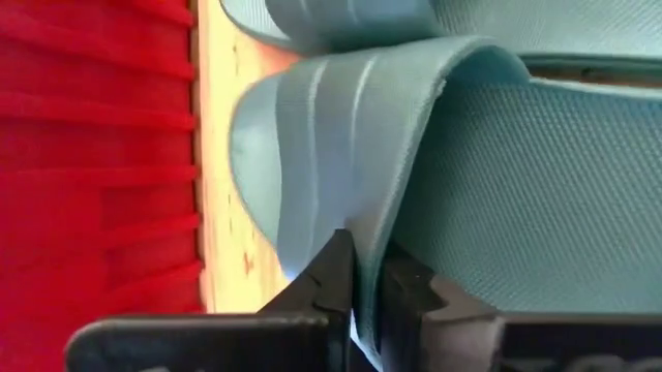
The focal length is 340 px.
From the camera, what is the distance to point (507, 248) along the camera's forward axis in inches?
4.32

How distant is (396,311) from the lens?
0.07m

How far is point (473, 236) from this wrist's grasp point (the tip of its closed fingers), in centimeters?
3.8

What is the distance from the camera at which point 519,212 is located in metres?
0.11

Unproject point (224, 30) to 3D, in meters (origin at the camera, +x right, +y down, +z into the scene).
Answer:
(-0.065, -0.095, 0.198)

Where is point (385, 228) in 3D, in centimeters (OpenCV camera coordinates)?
(1.4, 1.1, 8.9)

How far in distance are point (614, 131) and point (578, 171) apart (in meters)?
0.01

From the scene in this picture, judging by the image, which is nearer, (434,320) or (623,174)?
(434,320)

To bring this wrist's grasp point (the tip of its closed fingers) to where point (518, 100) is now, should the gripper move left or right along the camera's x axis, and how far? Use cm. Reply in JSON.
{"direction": "right", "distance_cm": 4.8}

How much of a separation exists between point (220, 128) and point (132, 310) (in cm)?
11.2

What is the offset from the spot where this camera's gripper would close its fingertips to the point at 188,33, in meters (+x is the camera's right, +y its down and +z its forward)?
(-0.102, -0.119, 0.103)

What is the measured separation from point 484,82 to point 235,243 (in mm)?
164

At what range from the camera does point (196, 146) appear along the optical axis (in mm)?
213

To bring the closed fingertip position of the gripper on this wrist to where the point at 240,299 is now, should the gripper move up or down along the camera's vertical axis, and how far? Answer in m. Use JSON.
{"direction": "down", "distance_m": 0.049}

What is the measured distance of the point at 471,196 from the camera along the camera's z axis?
0.376 feet

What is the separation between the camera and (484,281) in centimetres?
11.3

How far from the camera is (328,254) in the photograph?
0.08 m

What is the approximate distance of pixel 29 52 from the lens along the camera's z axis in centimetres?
14.4

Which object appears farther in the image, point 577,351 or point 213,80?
point 213,80

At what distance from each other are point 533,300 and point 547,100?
0.06 meters

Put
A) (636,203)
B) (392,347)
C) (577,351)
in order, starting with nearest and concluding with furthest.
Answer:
(577,351) < (392,347) < (636,203)

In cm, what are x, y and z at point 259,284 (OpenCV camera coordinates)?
(-4.5, 5.8, 20.3)

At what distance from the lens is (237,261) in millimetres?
209

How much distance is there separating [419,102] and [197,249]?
18.0 cm

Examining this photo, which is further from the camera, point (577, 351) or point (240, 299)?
point (240, 299)

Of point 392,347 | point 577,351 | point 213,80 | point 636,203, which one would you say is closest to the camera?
point 577,351

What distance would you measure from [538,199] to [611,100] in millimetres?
34
